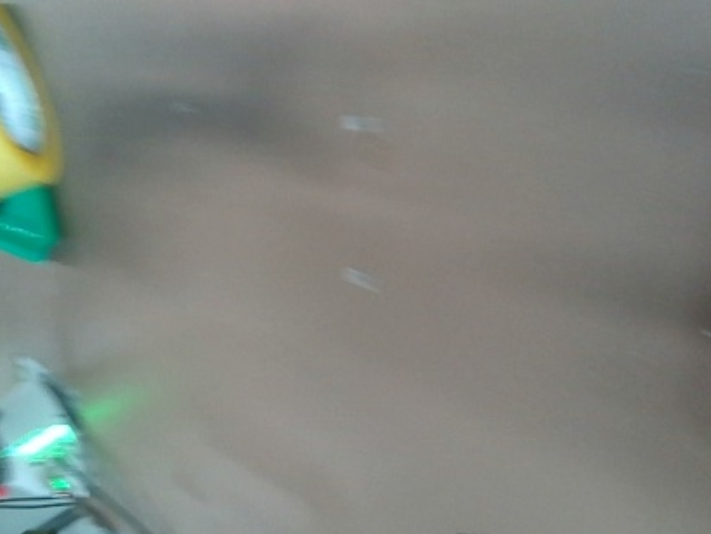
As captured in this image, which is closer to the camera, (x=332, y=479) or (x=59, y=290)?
(x=332, y=479)

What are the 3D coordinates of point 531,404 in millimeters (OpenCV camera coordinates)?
(132, 105, 512)

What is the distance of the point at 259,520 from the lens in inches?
32.13

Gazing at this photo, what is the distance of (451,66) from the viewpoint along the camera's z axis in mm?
464

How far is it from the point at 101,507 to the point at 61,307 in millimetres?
394

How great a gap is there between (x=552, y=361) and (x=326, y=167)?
23.5 centimetres

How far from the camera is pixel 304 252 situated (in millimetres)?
610

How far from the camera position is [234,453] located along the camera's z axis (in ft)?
2.619

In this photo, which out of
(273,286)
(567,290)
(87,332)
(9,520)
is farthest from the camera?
(9,520)

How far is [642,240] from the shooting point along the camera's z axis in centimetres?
42.3

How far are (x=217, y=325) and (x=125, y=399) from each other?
300mm

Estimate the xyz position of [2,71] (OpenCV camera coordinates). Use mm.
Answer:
(-170, -94, 316)

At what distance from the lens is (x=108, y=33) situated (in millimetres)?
684

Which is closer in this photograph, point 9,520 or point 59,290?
point 59,290

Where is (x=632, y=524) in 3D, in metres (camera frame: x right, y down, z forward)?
(0.200, 0.188, 0.490)

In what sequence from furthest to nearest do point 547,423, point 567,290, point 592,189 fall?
1. point 547,423
2. point 567,290
3. point 592,189

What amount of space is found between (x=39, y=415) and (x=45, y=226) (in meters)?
0.368

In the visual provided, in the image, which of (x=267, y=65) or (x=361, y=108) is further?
(x=267, y=65)

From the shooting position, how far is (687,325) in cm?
42.3

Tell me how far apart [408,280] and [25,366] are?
0.887 meters

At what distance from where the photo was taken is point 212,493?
867 millimetres

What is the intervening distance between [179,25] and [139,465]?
2.167ft

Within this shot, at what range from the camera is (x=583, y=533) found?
52.0 cm
